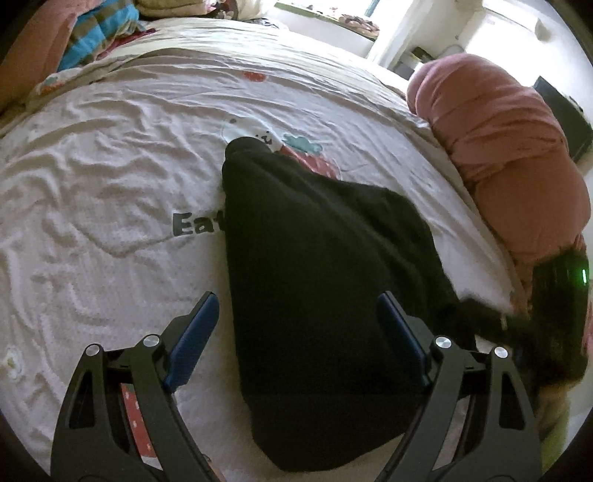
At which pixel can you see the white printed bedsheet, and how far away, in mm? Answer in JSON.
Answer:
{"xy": [111, 167], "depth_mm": 175}

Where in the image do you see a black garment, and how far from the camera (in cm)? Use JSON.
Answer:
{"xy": [315, 267], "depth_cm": 14.5}

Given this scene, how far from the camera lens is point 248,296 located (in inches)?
5.51

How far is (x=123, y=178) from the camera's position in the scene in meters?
0.18

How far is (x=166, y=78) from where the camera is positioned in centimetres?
28.2

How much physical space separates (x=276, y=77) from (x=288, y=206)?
1.249ft

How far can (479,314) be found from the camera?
0.352 ft

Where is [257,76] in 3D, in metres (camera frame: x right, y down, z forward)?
(-0.076, -0.317, 0.369)

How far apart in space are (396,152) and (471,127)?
0.20m

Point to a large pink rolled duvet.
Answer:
[500,148]

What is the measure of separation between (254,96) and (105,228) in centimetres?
30.6

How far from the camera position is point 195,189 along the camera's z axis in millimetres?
201

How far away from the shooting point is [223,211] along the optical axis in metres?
0.20

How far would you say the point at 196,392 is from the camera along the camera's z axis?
0.12 m

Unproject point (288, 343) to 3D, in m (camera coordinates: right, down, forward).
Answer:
(-0.004, 0.061, 0.121)

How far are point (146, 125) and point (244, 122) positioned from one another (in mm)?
134

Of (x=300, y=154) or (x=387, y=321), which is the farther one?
(x=300, y=154)

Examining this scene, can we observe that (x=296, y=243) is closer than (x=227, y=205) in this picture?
Yes

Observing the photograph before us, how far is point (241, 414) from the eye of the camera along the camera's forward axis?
0.377 ft

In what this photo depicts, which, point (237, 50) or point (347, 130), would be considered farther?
point (237, 50)
